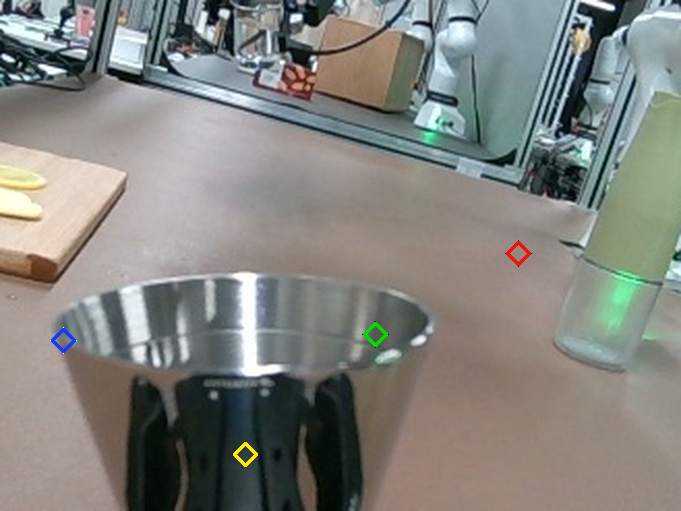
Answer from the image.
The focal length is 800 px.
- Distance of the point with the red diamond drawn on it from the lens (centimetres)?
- 110.7 cm
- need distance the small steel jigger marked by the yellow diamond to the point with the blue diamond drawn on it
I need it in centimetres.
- 3.2 cm
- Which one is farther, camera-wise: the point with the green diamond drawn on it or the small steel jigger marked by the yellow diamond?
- The point with the green diamond drawn on it
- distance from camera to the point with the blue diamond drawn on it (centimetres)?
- 10.8 cm
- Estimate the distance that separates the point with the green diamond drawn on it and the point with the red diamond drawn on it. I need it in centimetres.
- 100.3 cm
